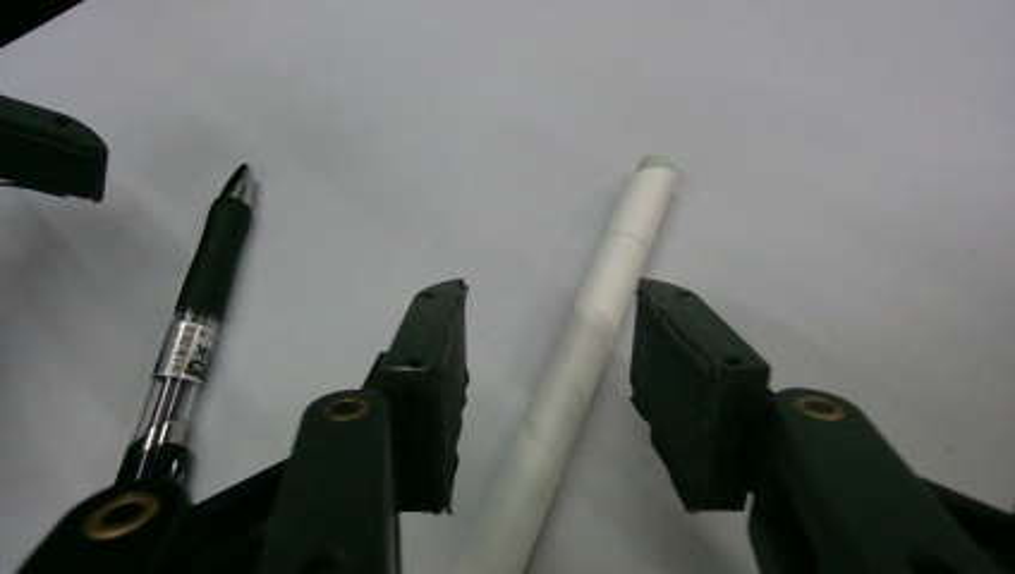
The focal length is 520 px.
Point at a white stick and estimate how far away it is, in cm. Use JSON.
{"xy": [594, 347], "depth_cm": 12.1}
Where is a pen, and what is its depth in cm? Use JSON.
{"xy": [197, 324], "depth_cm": 14.1}
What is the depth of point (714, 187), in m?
0.15
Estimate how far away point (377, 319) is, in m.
0.14
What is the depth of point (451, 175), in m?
0.16
